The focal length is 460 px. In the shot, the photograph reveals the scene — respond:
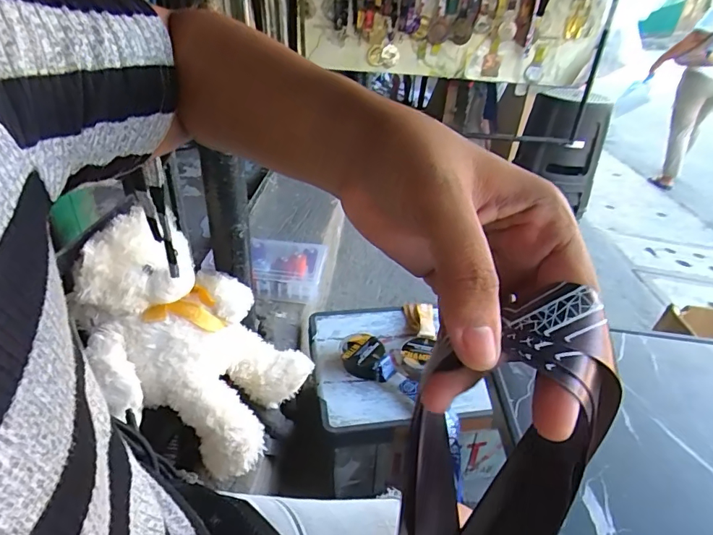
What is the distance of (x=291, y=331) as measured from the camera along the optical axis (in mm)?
874

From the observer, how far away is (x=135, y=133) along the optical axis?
269mm

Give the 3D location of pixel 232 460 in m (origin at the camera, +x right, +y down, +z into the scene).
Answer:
(-0.147, 0.229, 0.542)

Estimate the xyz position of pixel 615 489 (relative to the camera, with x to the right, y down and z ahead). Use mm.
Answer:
(150, 129, 265)

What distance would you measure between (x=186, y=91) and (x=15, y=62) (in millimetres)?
113

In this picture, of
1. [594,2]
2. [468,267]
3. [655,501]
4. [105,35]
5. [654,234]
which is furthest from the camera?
[654,234]

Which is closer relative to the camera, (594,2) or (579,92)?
(594,2)

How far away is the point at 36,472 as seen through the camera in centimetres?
14.2

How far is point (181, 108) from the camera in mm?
305

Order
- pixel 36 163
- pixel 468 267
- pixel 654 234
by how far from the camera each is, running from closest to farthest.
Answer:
pixel 468 267 → pixel 36 163 → pixel 654 234

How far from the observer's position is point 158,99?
0.28 meters

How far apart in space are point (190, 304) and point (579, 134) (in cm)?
159.0

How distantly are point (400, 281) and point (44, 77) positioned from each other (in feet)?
3.79

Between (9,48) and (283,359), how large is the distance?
0.53m

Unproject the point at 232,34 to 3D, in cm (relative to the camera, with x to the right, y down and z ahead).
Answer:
(-7.2, -13.5, 26.4)

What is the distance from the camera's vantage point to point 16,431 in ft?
0.45

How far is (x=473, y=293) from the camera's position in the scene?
138 millimetres

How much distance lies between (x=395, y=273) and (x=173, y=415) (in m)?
0.85

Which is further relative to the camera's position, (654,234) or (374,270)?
(654,234)

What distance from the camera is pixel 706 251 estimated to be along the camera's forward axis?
7.450 feet

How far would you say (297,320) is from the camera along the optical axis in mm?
892

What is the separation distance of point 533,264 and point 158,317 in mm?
504

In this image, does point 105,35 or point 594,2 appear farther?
point 594,2
